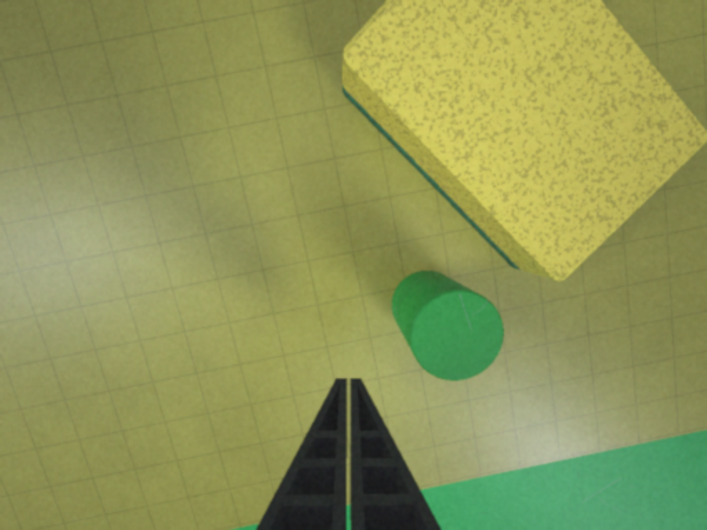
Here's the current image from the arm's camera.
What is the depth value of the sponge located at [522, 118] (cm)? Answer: 9.7 centimetres.
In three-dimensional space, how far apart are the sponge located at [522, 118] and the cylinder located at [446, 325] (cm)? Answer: 6.6 centimetres.
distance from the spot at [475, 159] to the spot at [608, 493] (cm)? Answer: 17.0 centimetres.
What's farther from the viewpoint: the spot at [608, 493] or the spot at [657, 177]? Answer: The spot at [608, 493].
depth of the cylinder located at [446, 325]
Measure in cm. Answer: 9.7 centimetres.
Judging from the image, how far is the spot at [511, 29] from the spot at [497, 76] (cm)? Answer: 1.3 centimetres.
